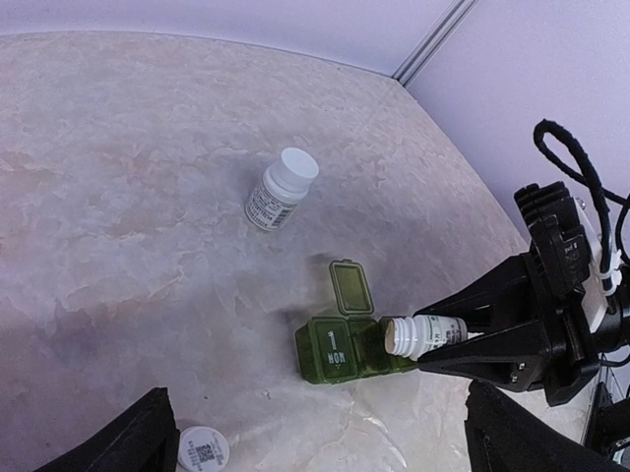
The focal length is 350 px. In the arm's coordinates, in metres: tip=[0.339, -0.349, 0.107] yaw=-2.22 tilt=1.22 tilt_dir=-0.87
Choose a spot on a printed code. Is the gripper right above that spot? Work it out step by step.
Printed code: at (204, 451)
Spot straight below the gripper: (227, 439)
Gap right in the picture ≈ -0.015 m
Gap up in the picture ≈ -0.010 m
Picture right, in the arm's axes = (cos(yaw), sin(yaw)) = (cos(-2.22), sin(-2.22)) = (-0.605, -0.797)
Picture up, in the arm's axes = (-sin(yaw), cos(yaw)) = (0.797, -0.605)
Move = gap right × picture right + gap up × picture up = -0.015 × (-0.605, -0.797) + (-0.010) × (0.797, -0.605) = (0.001, 0.018) m
Goal = tip + move = (0.339, -0.349) + (0.001, 0.018) = (0.340, -0.331) m
Distance to move = √(0.001² + 0.018²) = 0.018 m
Lined up (within 0.02 m)? 0.018 < 0.02, so yes
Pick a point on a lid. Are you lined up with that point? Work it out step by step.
Lid: at (352, 295)
Spot straight below the gripper: (227, 439)
Gap right in the picture ≈ 0.071 m
Gap up in the picture ≈ 0.099 m
Picture right, in the arm's axes = (cos(yaw), sin(yaw)) = (cos(-2.22), sin(-2.22)) = (-0.605, -0.797)
Picture up, in the arm's axes = (-sin(yaw), cos(yaw)) = (0.797, -0.605)
Move = gap right × picture right + gap up × picture up = 0.071 × (-0.605, -0.797) + 0.099 × (0.797, -0.605) = (0.036, -0.116) m
Goal = tip + move = (0.339, -0.349) + (0.036, -0.116) = (0.375, -0.465) m
Distance to move = √(0.036² + (-0.116)²) = 0.121 m
Lined up (within 0.02 m)? 0.121 ≥ 0.02, so no
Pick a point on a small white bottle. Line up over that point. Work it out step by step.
Small white bottle: at (287, 179)
Spot straight below the gripper: (227, 439)
Gap right in the picture ≈ 0.005 m
Gap up in the picture ≈ 0.149 m
Picture right, in the arm's axes = (cos(yaw), sin(yaw)) = (cos(-2.22), sin(-2.22)) = (-0.605, -0.797)
Picture up, in the arm's axes = (-sin(yaw), cos(yaw)) = (0.797, -0.605)
Move = gap right × picture right + gap up × picture up = 0.005 × (-0.605, -0.797) + 0.149 × (0.797, -0.605) = (0.116, -0.094) m
Goal = tip + move = (0.339, -0.349) + (0.116, -0.094) = (0.455, -0.443) m
Distance to move = √(0.116² + (-0.094)²) = 0.149 m
Lined up to begin with (within 0.02 m)? 0.149 ≥ 0.02, so no
